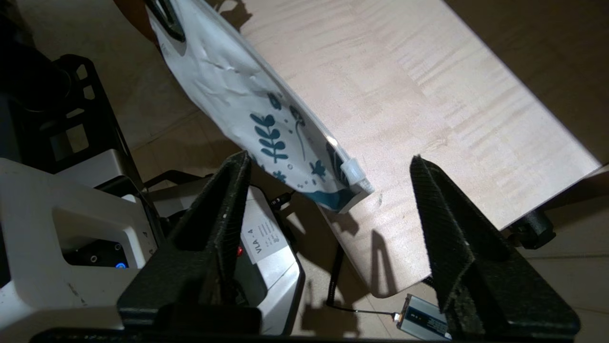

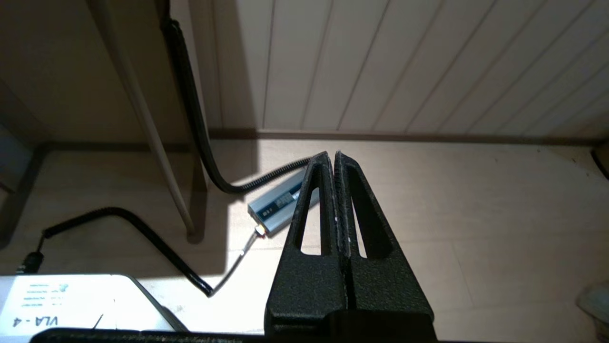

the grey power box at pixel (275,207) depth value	89 centimetres
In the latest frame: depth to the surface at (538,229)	102 centimetres
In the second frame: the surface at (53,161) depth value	87 centimetres
